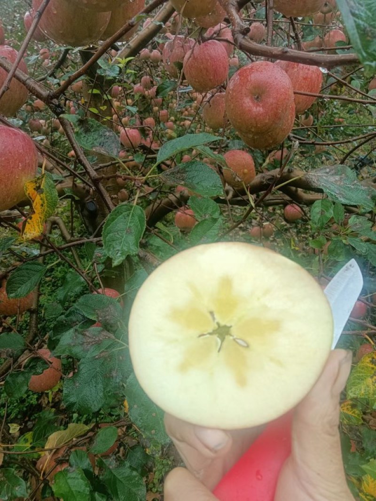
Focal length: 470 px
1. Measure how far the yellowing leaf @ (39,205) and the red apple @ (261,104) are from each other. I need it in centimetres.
approximately 23.6 cm
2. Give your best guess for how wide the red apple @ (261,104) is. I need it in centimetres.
approximately 8.8 cm
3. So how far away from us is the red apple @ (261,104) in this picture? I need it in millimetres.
approximately 465 mm
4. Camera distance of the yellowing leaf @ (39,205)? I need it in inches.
approximately 15.0 in
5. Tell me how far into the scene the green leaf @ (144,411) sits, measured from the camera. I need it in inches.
approximately 16.2 in
